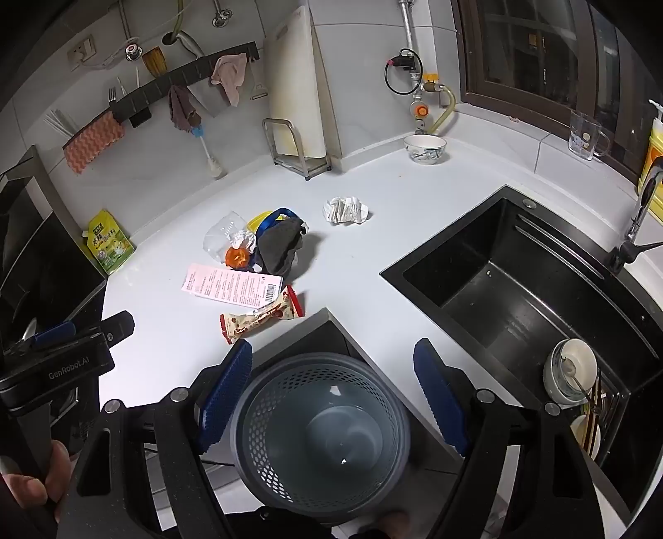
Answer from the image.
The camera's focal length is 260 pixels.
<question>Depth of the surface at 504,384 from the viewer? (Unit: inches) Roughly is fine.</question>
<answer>9 in</answer>
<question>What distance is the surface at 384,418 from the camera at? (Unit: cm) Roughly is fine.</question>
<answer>41 cm</answer>
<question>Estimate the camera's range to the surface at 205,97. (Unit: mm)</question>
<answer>496 mm</answer>
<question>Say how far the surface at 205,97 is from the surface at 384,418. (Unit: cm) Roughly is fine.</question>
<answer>88 cm</answer>
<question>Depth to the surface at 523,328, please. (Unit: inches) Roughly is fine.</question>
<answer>19 in</answer>
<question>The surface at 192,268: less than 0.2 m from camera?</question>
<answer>No</answer>
